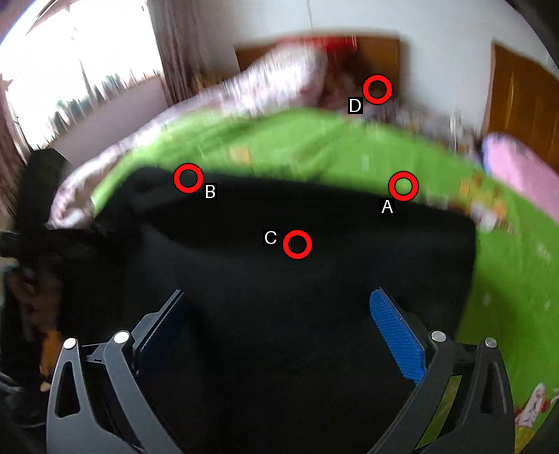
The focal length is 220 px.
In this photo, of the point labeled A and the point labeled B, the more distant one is the point labeled A.
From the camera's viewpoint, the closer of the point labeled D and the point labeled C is the point labeled C.
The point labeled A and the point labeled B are twenty-six centimetres apart.
